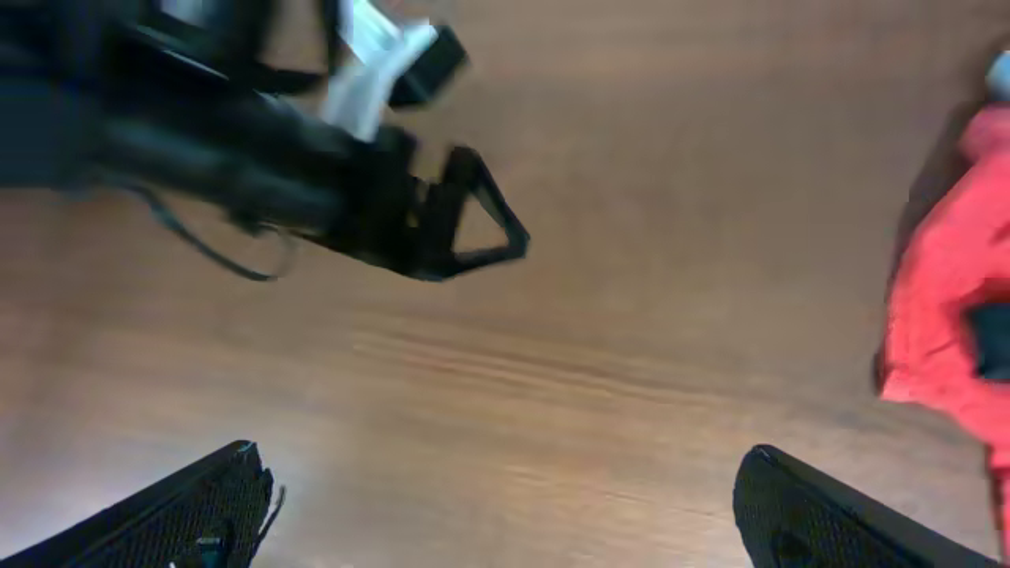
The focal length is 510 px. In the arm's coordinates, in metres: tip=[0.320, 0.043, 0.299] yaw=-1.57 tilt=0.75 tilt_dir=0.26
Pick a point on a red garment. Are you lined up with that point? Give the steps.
Red garment: pixel (955, 261)
Spot straight below the gripper: (596, 443)
Gap right in the picture ≈ 0.238 m
Gap up in the picture ≈ 0.116 m
Picture right, in the arm's axes = (cos(yaw), sin(yaw)) = (cos(-1.57), sin(-1.57)) = (0.001, -1.000)
Picture up, in the arm's axes = (-sin(yaw), cos(yaw)) = (1.000, 0.001)
Move = gap right × picture right + gap up × picture up = 0.238 × (0.001, -1.000) + 0.116 × (1.000, 0.001) = (0.116, -0.238) m
New position = tip + move = (0.320, 0.043) + (0.116, -0.238) = (0.436, -0.195) m
Length of the move = √(0.116² + (-0.238)²) = 0.265 m
Lined up (within 0.02 m)? 0.265 ≥ 0.02, so no
